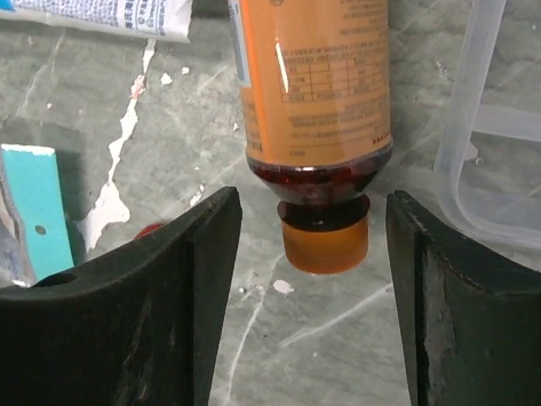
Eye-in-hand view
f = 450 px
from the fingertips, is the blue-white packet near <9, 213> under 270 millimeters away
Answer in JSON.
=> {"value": true}
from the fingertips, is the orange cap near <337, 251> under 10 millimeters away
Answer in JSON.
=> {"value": false}
